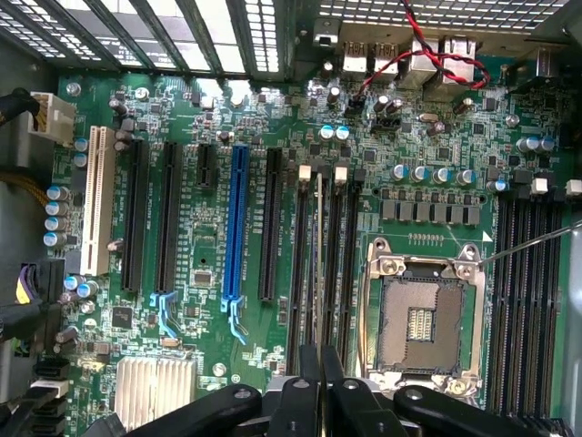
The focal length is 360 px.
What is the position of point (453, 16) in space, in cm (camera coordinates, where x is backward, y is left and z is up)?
(-17.6, -8.1, 10.2)

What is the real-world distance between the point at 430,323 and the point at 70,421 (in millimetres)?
230

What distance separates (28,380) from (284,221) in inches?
7.16

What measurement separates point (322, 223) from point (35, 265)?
0.538ft

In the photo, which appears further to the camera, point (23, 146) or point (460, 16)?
point (23, 146)

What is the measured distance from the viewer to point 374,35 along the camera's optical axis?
196 mm

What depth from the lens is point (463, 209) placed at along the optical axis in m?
0.22

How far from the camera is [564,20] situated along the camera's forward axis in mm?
173

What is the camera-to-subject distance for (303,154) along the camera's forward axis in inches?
8.71

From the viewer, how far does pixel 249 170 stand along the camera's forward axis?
8.70 inches

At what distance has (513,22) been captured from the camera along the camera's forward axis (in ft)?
0.58

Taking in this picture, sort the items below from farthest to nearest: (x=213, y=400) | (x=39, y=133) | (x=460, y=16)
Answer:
(x=39, y=133)
(x=460, y=16)
(x=213, y=400)

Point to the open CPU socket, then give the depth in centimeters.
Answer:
[423, 319], 22.0 centimeters

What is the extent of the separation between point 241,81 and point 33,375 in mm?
219

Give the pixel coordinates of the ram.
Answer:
(318,237)

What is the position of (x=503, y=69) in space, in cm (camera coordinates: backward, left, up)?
(-21.6, -13.0, 9.4)

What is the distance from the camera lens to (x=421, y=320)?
220 mm

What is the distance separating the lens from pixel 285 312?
0.723ft

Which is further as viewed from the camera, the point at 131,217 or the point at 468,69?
the point at 131,217
